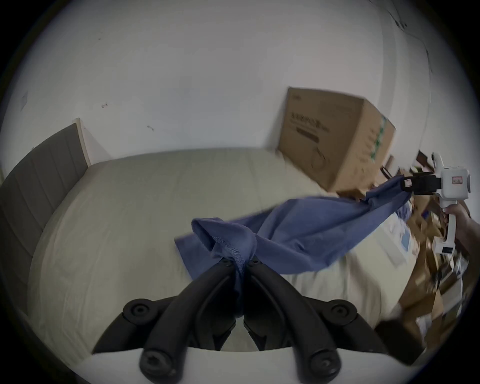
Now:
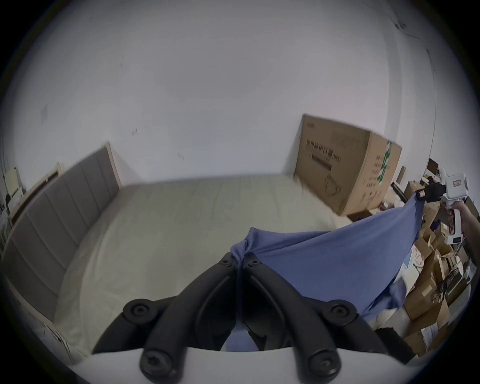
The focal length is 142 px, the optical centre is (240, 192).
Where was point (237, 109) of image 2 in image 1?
[215, 76]
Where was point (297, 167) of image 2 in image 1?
[281, 142]
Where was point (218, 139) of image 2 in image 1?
[193, 107]
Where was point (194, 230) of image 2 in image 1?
[153, 204]
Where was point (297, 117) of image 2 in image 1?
[280, 89]
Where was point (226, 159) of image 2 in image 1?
[201, 130]
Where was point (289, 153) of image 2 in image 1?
[272, 127]
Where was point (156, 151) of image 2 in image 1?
[125, 123]
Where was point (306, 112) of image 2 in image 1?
[291, 85]
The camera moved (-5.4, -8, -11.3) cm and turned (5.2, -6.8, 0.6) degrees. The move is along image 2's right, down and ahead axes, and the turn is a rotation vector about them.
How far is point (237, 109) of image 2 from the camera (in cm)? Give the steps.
Same point in image 1: (215, 76)
Lens distortion: too large to triangulate
Estimated depth ≈ 85.0 cm
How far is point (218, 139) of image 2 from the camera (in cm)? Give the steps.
Same point in image 1: (193, 107)
Lens distortion: too large to triangulate
Estimated depth ≈ 93.6 cm
